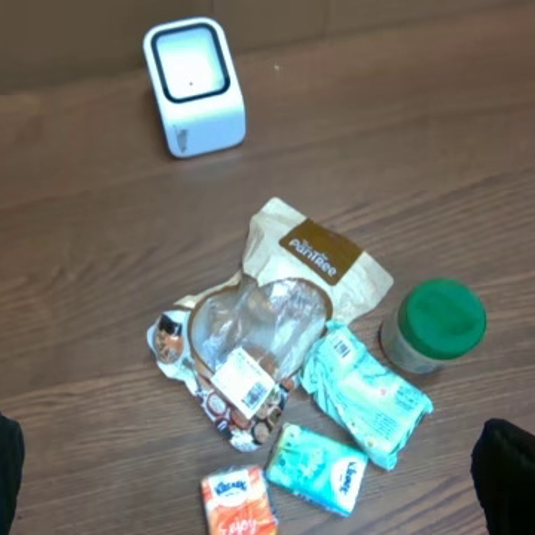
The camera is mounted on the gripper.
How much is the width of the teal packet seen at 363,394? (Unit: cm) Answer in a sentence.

The estimated width of the teal packet seen at 363,394 is 6.7cm.

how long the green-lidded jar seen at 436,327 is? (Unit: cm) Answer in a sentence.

The longest measurement of the green-lidded jar seen at 436,327 is around 9.1cm.

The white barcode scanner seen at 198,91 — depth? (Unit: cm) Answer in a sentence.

The depth of the white barcode scanner seen at 198,91 is 51.0cm.

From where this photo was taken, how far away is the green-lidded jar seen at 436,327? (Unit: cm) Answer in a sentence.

The distance between the lens and the green-lidded jar seen at 436,327 is 39.1cm.

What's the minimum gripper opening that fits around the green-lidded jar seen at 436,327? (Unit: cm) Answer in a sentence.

The true width of the green-lidded jar seen at 436,327 is 6.3cm.

